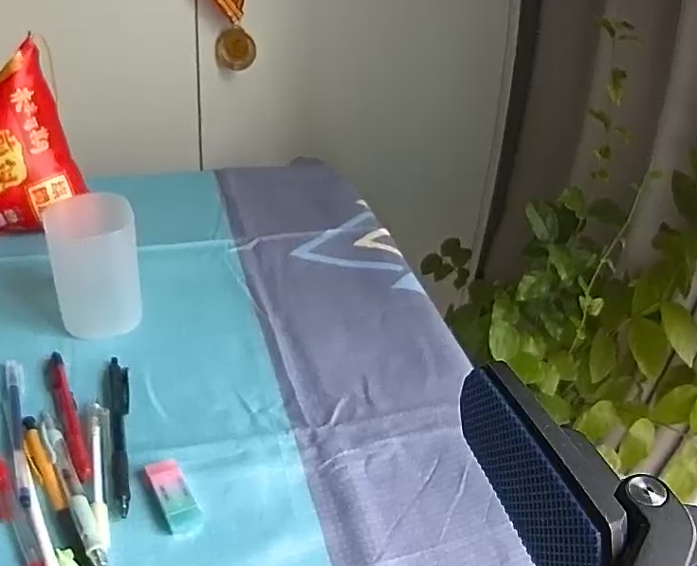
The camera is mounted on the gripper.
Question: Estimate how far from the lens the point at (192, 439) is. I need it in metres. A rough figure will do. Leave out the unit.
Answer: 0.36

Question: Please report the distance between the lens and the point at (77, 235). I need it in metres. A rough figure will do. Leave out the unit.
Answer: 0.42

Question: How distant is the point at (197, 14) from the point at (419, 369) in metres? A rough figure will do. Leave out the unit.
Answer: 0.61

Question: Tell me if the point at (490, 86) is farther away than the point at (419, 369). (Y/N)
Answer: Y

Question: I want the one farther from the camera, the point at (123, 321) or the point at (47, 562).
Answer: point at (123, 321)

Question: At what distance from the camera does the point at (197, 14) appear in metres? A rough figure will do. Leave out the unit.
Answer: 0.76

